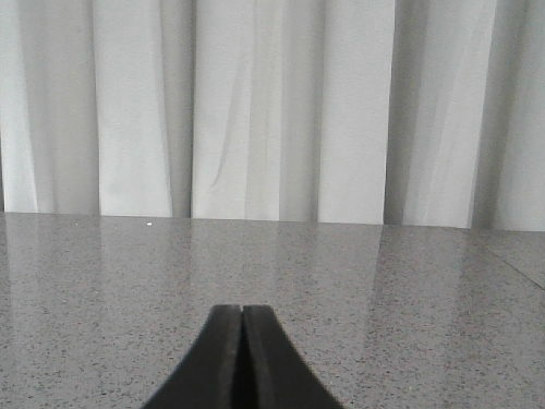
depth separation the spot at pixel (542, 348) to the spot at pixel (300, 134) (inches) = 11.9
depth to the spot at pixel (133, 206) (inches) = 29.8
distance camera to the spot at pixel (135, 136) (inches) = 28.8
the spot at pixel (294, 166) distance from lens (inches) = 30.2
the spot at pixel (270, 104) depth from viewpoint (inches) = 28.7
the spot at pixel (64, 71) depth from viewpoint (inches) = 28.1
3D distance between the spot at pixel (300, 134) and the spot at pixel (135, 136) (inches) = 9.0
